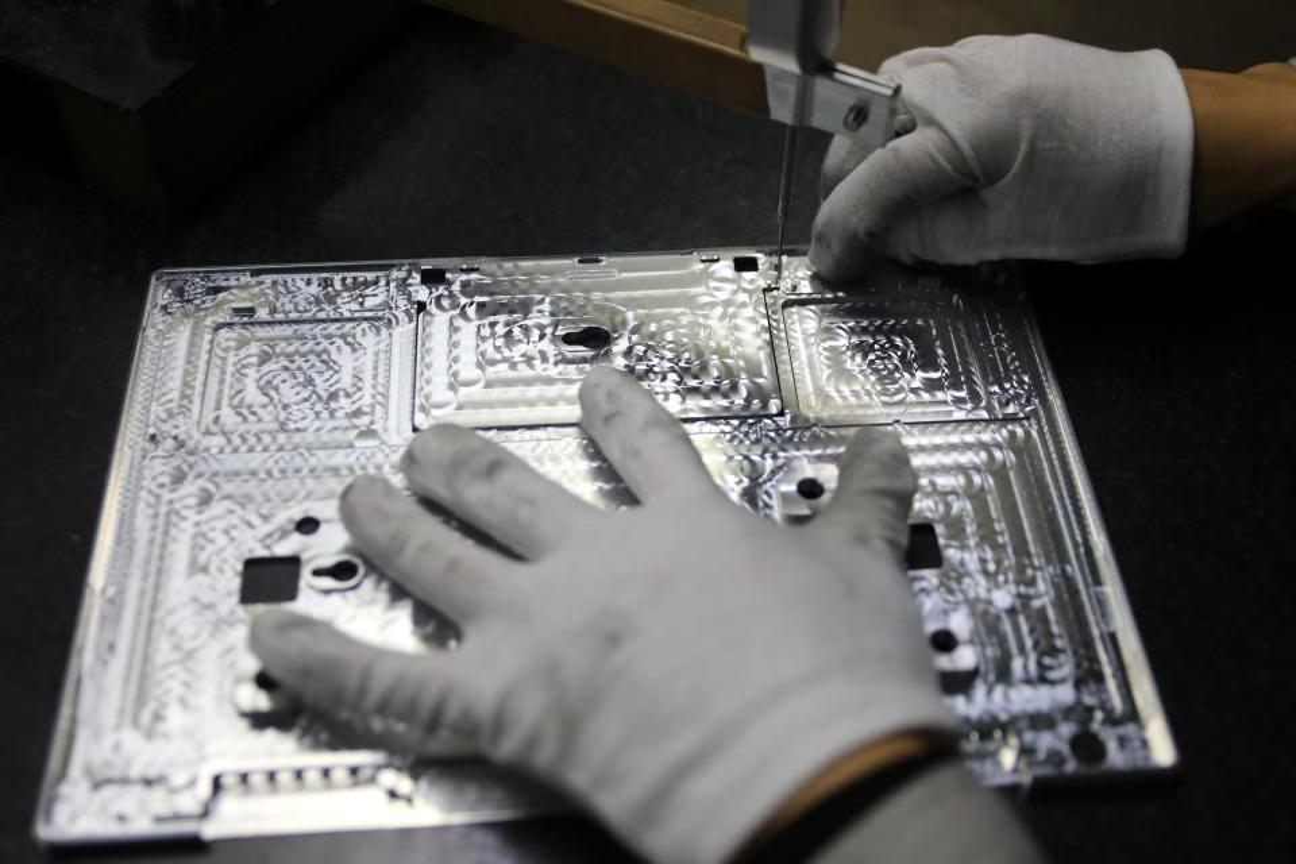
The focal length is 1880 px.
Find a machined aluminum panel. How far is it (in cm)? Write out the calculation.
Position in the image: (515, 371)
Edges: (93, 558), (1073, 461)
Apparent size = √((1073 − 93)² + (558 − 461)²) = 985 px
Physical size ≈ 37.0 cm
Distance from the camera = focal length × physical size ÷ apparent size = 1880 × 37.0 ÷ 985 = 70.6 cm
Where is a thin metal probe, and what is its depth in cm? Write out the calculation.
Position in the image: (785, 192)
Edges: (776, 284), (791, 123)
Apparent size = √((791 − 776)² + (284 − 123)²) = 162 px
Physical size ≈ 6.0 cm
Distance from the camera = focal length × physical size ÷ apparent size = 1880 × 6.0 ÷ 162 = 69.6 cm
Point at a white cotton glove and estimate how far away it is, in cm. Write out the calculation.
Position in the image: (1015, 159)
Edges: (824, 195), (1191, 127)
Apparent size = √((1191 − 824)² + (195 − 127)²) = 373 px
Physical size ≈ 14.5 cm
Distance from the camera = focal length × physical size ÷ apparent size = 1880 × 14.5 ÷ 373 = 73.1 cm
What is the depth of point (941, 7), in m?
0.835
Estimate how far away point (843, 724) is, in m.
0.575
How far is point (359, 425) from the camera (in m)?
0.717
